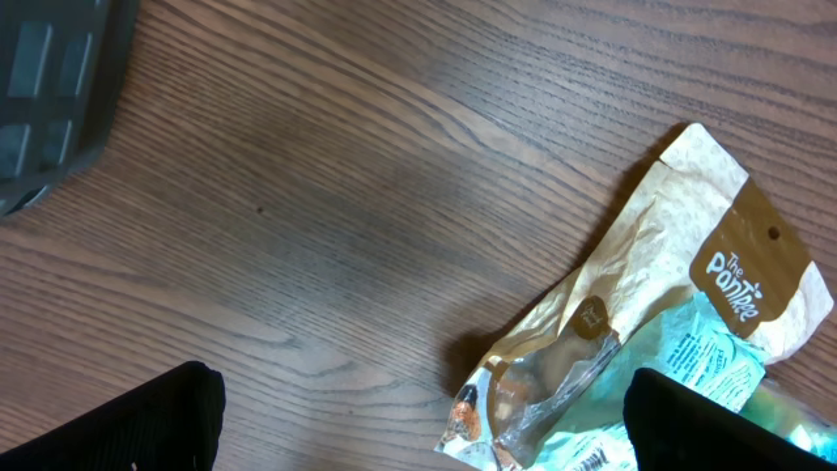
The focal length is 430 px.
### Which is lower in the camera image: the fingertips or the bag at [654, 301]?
the fingertips

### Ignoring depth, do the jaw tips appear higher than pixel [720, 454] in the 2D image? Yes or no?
yes

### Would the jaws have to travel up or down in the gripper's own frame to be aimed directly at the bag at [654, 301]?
down

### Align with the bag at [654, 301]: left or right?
right

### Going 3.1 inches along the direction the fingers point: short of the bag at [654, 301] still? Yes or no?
yes

